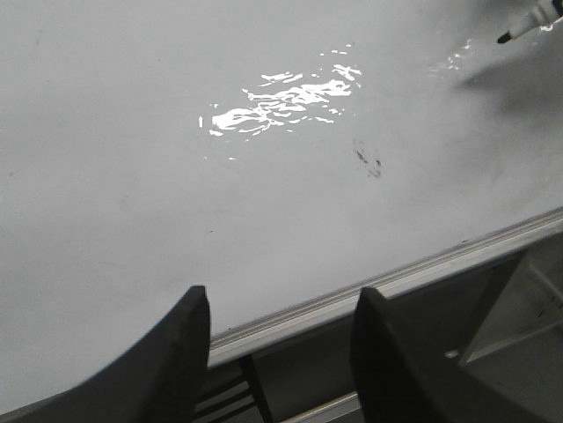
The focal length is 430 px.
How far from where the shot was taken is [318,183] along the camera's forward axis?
10.95 inches

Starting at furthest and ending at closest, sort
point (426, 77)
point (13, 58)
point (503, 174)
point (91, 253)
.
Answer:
point (503, 174) → point (426, 77) → point (91, 253) → point (13, 58)

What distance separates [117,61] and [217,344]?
17.9 cm

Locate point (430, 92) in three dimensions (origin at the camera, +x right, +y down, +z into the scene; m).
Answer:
(0.095, -0.065, 0.280)

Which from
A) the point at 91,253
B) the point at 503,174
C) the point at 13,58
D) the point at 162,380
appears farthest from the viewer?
the point at 503,174

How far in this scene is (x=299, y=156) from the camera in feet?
0.895

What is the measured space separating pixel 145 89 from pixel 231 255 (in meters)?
0.110

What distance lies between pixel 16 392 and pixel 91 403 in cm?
24.4

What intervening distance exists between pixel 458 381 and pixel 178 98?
21.2cm

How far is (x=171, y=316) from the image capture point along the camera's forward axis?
0.305 ft

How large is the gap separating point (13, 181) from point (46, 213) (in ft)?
0.078

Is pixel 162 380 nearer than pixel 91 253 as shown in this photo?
Yes

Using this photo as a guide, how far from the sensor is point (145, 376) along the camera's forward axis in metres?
0.072

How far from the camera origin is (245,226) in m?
0.272

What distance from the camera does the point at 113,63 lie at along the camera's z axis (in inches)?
9.35

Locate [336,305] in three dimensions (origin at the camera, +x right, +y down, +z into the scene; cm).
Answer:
(3.7, 7.5, 29.1)

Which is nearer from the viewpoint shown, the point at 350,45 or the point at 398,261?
the point at 350,45

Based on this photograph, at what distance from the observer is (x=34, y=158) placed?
237mm

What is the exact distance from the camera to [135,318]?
10.42 inches

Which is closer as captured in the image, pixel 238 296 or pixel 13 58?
pixel 13 58

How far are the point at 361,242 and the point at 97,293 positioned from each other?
16.7cm

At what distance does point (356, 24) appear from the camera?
0.266 metres

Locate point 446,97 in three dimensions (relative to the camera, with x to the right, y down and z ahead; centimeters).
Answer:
(10.6, -6.2, 28.2)
